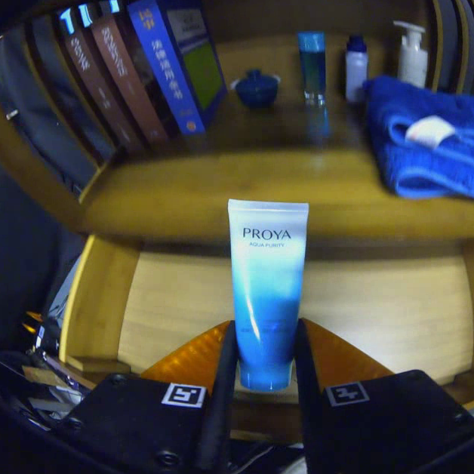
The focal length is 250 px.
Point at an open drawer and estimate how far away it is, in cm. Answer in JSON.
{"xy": [383, 309], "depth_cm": 25.0}
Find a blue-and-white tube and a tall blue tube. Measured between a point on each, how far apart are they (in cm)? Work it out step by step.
Blue-and-white tube: at (266, 284), depth ≈ 12.7 cm
Tall blue tube: at (312, 66), depth ≈ 25.7 cm
Offset across the image ≈ 28.4 cm
Depth offset = 25.7 - 12.7 = 13.0 cm
Straight-line distance = sqrt(offset across the image^2 + depth offset^2) = sqrt(28.4^2 + 13.0^2) = 31.2 cm
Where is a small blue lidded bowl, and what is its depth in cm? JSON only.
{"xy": [257, 89], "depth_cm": 29.4}
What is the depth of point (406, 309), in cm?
24.6
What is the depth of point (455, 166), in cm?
16.4
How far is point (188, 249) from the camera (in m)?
0.336
